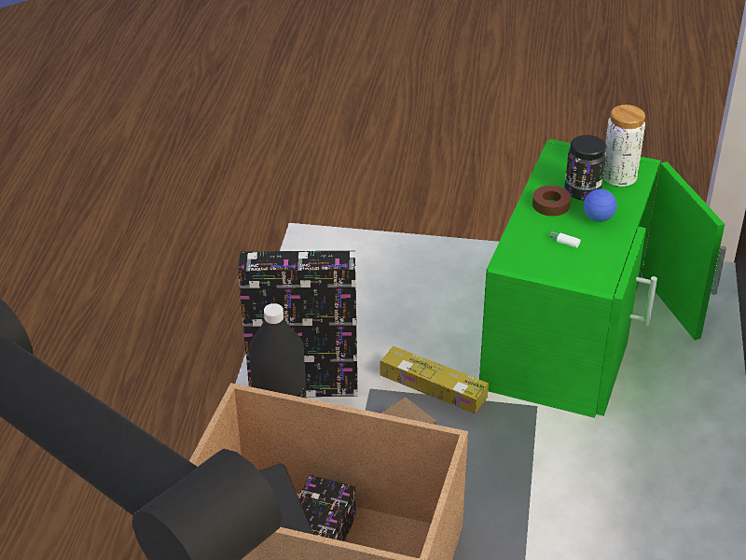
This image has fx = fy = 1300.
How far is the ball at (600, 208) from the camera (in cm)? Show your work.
Real span ≈ 5.4 cm
Edges: (600, 189), (600, 221)
Apparent span = 221 − 189 = 32 px
Depth = focal length × real span / apparent span = 1300 × 5.4 / 32 = 219.4 cm
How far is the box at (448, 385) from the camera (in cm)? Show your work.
Real span ≈ 20.0 cm
Edges: (382, 358), (485, 400)
Apparent span = √((485 − 382)² + (400 − 358)²) = 111 px
Depth = focal length × real span / apparent span = 1300 × 20.0 / 111 = 234.2 cm
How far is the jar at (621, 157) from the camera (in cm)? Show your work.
Real span ≈ 14.7 cm
Edges: (617, 186), (629, 105)
Apparent span = √((629 − 617)² + (186 − 105)²) = 82 px
Depth = focal length × real span / apparent span = 1300 × 14.7 / 82 = 233.0 cm
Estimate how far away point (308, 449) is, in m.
2.070
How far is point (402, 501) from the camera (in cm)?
208.5
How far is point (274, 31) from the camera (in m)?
4.779
